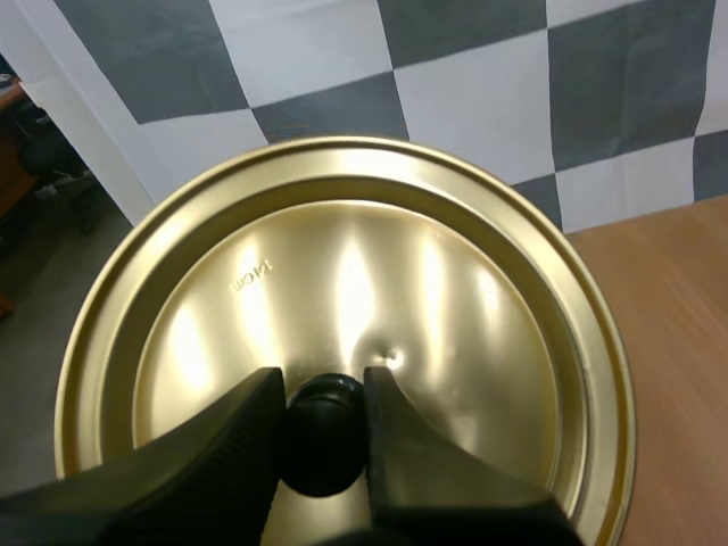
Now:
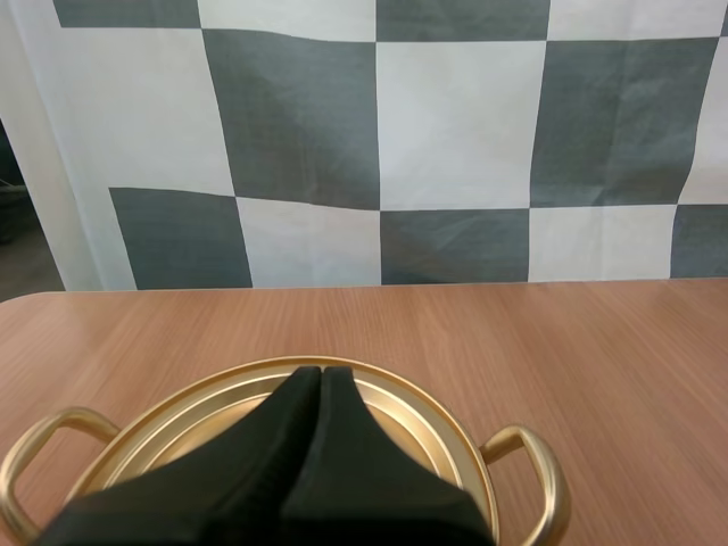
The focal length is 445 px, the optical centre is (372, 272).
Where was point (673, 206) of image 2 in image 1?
[691, 139]
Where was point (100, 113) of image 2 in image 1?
[185, 180]
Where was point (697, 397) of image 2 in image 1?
[705, 326]
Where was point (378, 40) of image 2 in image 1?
[394, 68]
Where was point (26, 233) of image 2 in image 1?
[103, 217]
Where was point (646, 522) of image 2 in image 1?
[655, 434]
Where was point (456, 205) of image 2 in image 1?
hidden
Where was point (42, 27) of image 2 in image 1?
[124, 129]
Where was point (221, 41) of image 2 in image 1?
[265, 106]
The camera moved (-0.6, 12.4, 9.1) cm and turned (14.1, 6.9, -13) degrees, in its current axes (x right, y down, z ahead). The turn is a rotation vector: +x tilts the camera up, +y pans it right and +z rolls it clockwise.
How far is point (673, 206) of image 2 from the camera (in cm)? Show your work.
In image 1: (691, 139)
Lens distortion: small
With the camera's turn undone = (691, 139) rotated by (-14.1, -6.9, 13) degrees = (618, 318)
Shift in y = 318 - 206 = 112 px
Pixels from centre = 318 - 272 = 46 px
Depth = (focal length * move down - pixels from centre * move ahead) / shift = (445 * 12.4 - 46 * 9.1) / 112 = (5518 - 418.6) / 112 = 5099.4 / 112 = 45.5 cm
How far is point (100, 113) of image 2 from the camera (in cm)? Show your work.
In image 1: (185, 180)
Lens distortion: small
With the camera's turn undone = (185, 180) rotated by (-14.1, -6.9, 13) degrees = (140, 241)
Shift in y = 241 - 113 = 128 px
Pixels from centre = 241 - 272 = -31 px
Depth = (focal length * move down - pixels from centre * move ahead) / shift = (445 * 12.4 - (-31) * 9.1) / 128 = (5518 - (-282.1)) / 128 = 5800.1 / 128 = 45.3 cm
